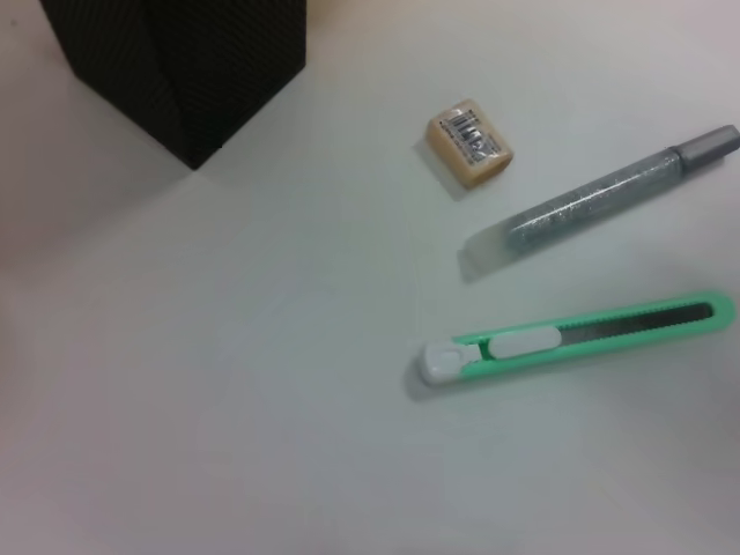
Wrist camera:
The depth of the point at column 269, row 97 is 30.4 cm.
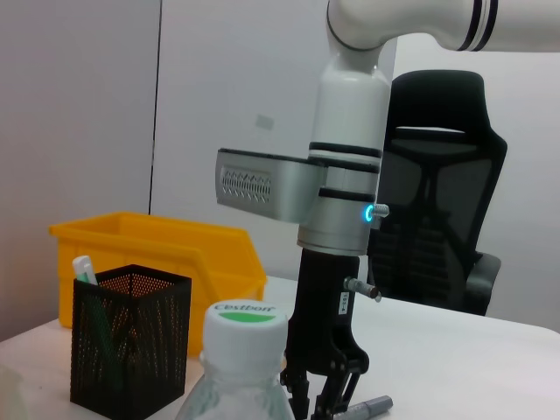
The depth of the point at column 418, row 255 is 174.2 cm.
